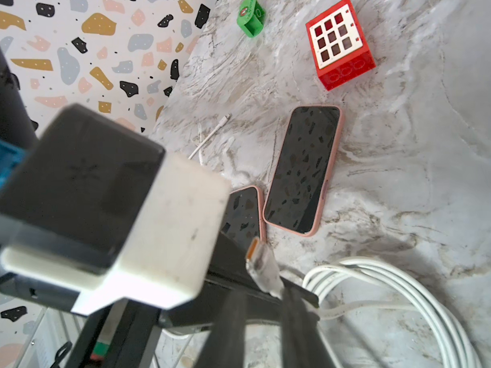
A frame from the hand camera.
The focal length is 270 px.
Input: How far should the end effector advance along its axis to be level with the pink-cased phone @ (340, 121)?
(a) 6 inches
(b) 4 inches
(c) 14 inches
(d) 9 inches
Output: d
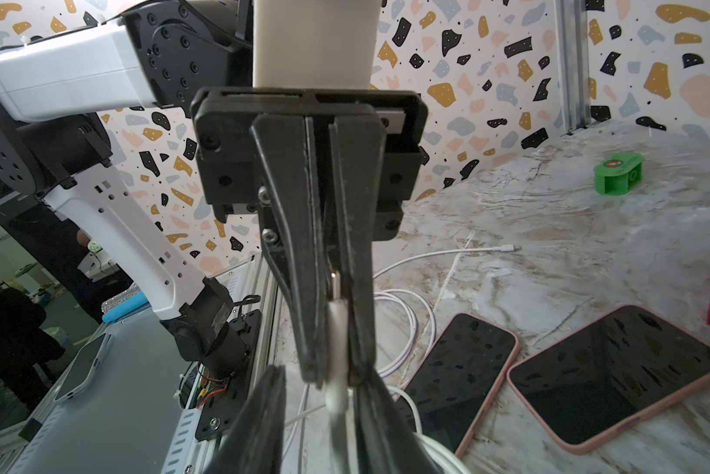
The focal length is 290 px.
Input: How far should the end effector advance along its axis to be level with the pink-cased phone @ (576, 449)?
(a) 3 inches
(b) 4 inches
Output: a
